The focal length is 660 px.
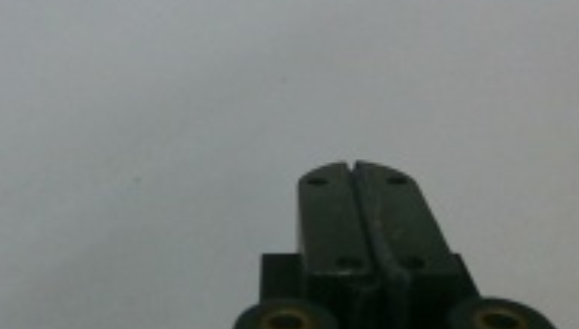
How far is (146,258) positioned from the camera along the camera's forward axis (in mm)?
182

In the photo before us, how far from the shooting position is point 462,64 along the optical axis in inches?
8.44

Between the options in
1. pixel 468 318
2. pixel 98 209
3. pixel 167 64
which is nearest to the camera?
pixel 468 318

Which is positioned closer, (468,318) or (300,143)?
(468,318)

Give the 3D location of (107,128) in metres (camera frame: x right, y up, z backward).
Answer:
(-0.056, 0.011, -0.203)

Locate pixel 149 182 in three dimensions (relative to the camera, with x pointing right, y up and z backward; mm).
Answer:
(-41, -5, -194)

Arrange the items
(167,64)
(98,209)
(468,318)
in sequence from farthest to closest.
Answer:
(167,64), (98,209), (468,318)

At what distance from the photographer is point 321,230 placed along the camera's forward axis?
0.091 m

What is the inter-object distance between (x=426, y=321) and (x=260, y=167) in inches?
4.79

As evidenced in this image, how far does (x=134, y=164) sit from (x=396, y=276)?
132 millimetres

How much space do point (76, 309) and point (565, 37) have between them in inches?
6.95

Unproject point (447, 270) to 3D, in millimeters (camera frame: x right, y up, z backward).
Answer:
(20, -13, -80)

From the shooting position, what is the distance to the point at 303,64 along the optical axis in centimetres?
21.5

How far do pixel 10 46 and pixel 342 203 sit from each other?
16.1 cm

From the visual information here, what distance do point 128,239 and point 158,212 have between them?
0.011 m

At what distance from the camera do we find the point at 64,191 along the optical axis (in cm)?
19.2

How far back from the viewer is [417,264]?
0.272 feet

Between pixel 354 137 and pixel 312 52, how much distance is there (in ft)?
0.115

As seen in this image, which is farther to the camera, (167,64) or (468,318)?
(167,64)

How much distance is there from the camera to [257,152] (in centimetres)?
19.9

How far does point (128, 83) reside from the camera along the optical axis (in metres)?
0.212

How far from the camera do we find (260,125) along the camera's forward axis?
0.668 feet

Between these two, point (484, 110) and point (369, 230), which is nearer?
point (369, 230)
